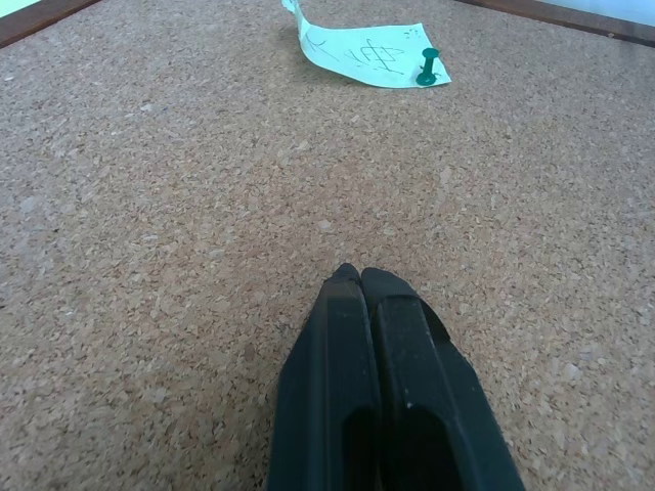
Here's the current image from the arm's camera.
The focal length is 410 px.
How far away does the spot at pixel column 41, row 406 sit from the point where this was shot (cm)?
8.6
Give me the depth of the green pushpin. Answer in cm.
16.5
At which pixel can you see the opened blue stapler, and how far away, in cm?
no opened blue stapler in this image
Can you tell if the spot at pixel column 444, row 314 is more than 8 cm away from the camera?
yes
